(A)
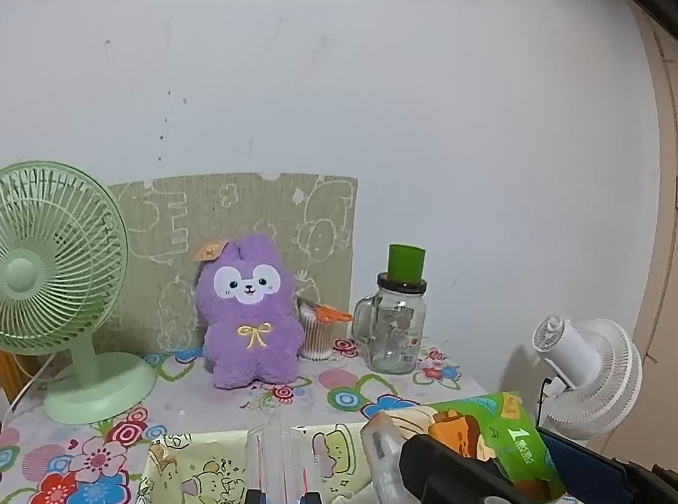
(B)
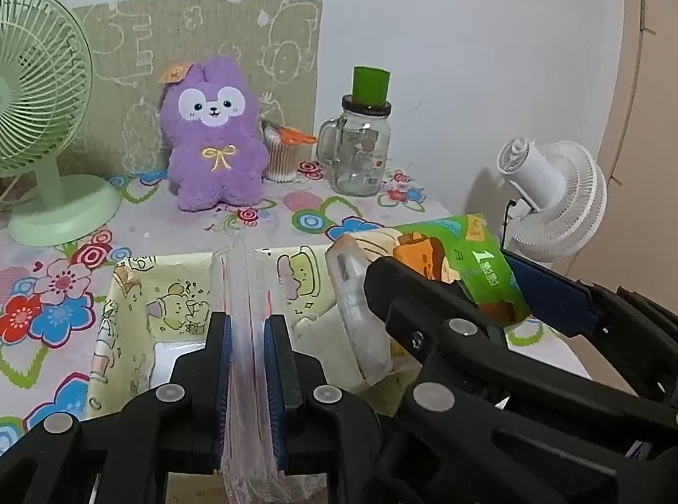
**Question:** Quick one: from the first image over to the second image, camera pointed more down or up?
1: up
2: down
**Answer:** 2: down

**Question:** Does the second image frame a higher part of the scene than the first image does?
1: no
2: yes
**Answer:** 1: no

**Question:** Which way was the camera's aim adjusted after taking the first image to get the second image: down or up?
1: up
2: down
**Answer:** 2: down

